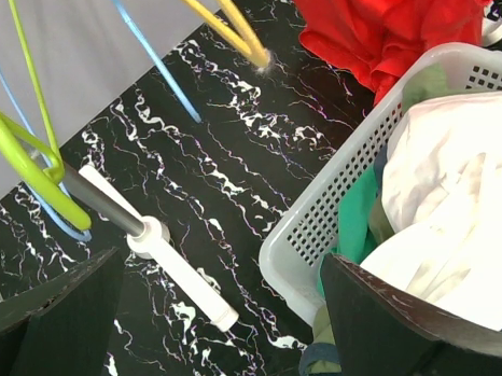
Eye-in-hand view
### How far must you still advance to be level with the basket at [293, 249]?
190 mm

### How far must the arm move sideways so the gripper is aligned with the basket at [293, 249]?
76 mm right

